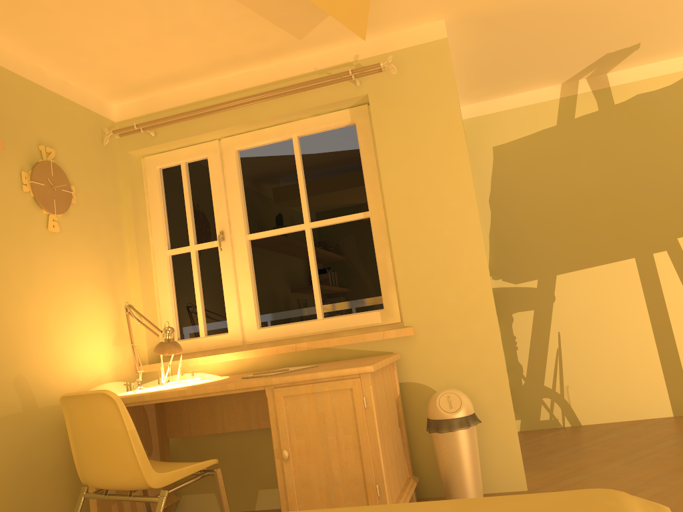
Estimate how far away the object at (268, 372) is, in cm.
268.6
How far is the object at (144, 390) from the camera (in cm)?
287.3
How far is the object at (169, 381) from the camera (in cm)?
315.3
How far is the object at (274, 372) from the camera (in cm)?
274.6
